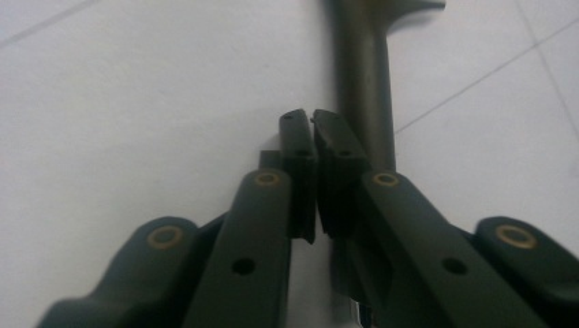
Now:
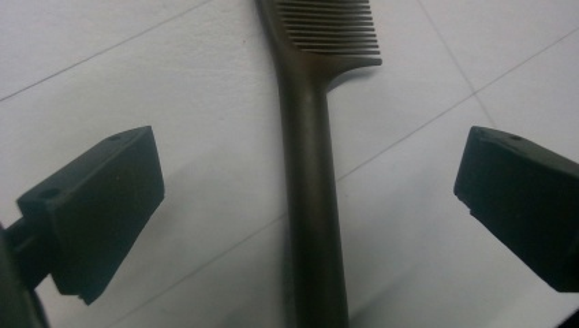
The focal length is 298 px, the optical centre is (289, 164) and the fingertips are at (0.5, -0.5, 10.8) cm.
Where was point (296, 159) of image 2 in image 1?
[354, 111]
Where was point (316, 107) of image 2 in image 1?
[377, 53]
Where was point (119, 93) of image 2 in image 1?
[151, 33]
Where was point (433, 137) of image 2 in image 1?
[489, 93]
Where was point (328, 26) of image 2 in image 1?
out of view
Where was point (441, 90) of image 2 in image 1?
[502, 41]
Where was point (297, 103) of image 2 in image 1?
[353, 49]
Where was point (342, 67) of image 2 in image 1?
[404, 8]
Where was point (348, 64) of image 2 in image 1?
[411, 5]
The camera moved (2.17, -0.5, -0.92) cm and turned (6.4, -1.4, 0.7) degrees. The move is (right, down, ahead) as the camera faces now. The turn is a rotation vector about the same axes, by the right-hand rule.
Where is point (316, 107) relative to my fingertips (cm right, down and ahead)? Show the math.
Match in image 1: (377, 53)
Lens distortion: small
Corrected for the turn = (377, 53) rotated by (-6.4, 1.4, -0.7) degrees = (381, 88)
Parallax in x = 381 - 316 = 65 px
Pixels from centre = 381 - 289 = 92 px
Depth = (focal length × move right - pixels from centre × move ahead) / parallax = (298 × 2.17 - 92 × (-0.92)) / 65 = (646.66 - (-84.64)) / 65 = 731.3 / 65 = 11.3 cm
Right of the camera = (x - centre x) × depth / focal length = (316 - 289) × 11.3 / 298 = 1.0 cm
Down from the camera = (y - centre y) × depth / focal length = (107 - 164) × 11.3 / 298 = -2.2 cm
From the fingertips = (right, down, depth) - fingertips = (1.0, -2.2, 11.3) - (0.5, -0.5, 10.8) = (0.5, -1.7, 0.5) cm
Would closing now pinch that exact spot? maybe
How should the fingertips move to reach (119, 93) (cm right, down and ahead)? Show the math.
Match in image 1: (151, 33)
Lens distortion: small
Corrected for the turn = (151, 33) rotated by (-6.4, 1.4, -0.7) degrees = (164, 74)
Parallax in x = 164 - 119 = 45 px
Pixels from centre = 164 - 289 = -125 px
Depth = (focal length × move right - pixels from centre × move ahead) / parallax = (298 × 2.17 - (-125) × (-0.92)) / 45 = (646.66 - 115) / 45 = 531.66 / 45 = 11.8 cm
Right of the camera = (x - centre x) × depth / focal length = (119 - 289) × 11.8 / 298 = -6.7 cm
Down from the camera = (y - centre y) × depth / focal length = (93 - 164) × 11.8 / 298 = -2.8 cm
From the fingertips = (right, down, depth) - fingertips = (-6.7, -2.8, 11.8) - (0.5, -0.5, 10.8) = (-7.2, -2.3, 1.0) cm
Would closing now pinch that exact spot? no
